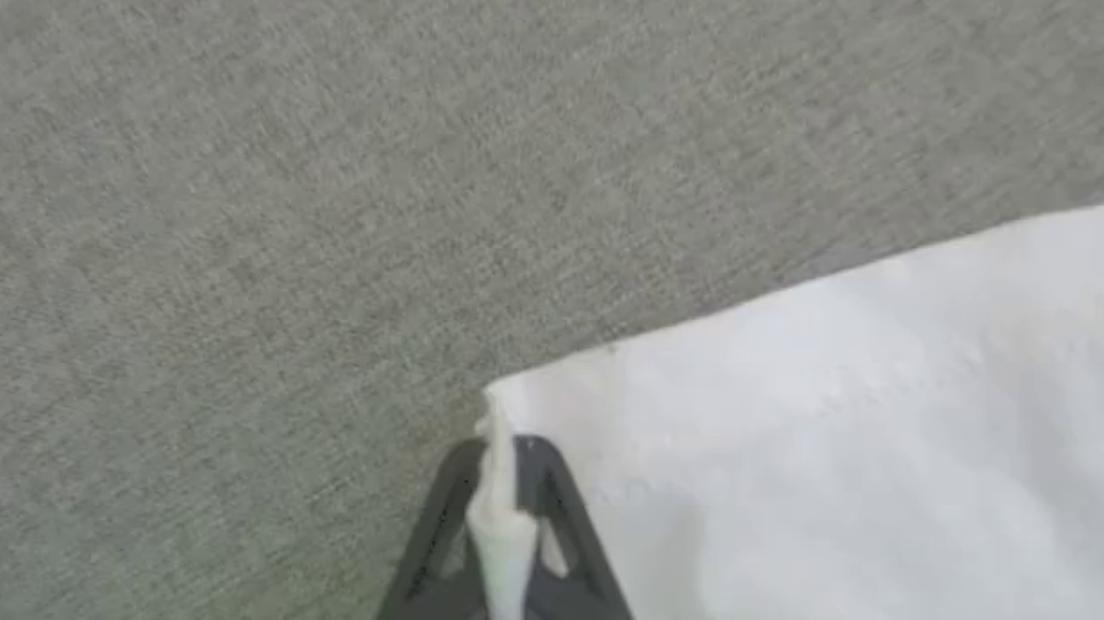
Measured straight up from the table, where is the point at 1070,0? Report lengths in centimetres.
0.0 cm.
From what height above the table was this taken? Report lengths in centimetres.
11.3 cm.
